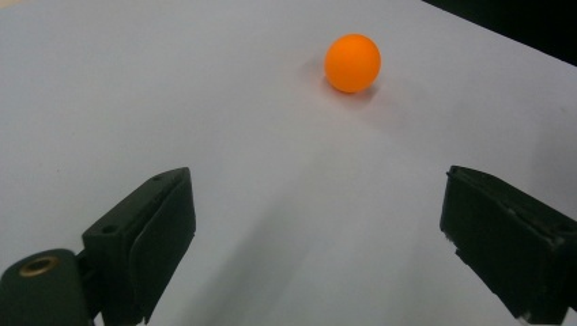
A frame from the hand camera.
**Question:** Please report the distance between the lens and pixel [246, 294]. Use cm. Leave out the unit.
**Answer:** 13

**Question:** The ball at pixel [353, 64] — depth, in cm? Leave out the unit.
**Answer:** 20

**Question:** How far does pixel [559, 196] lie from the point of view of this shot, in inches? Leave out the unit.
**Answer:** 8

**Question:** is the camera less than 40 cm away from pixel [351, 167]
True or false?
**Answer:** True.

